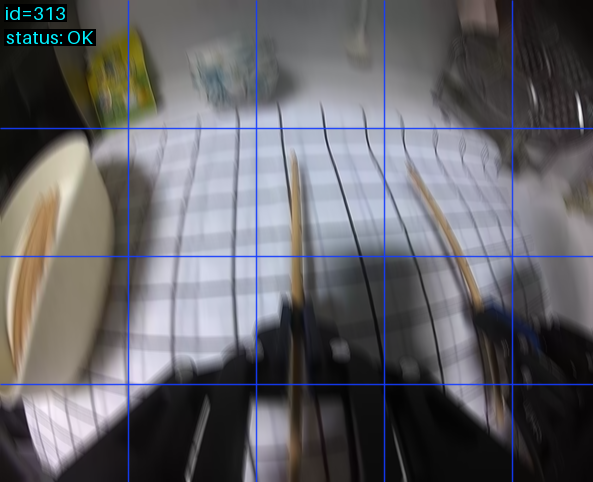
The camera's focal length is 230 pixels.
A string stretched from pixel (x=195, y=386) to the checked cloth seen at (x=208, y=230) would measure 13 cm.
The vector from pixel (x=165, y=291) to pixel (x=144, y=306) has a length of 2 cm.
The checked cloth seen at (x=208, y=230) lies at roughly 17 cm from the camera.
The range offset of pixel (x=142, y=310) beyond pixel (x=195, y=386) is 8 cm.
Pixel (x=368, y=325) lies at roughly 14 cm from the camera.
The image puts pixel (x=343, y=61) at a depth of 29 cm.
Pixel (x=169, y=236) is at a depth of 17 cm.
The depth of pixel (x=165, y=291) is 15 cm.
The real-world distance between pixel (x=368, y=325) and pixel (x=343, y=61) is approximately 41 cm.
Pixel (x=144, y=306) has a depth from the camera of 14 cm.
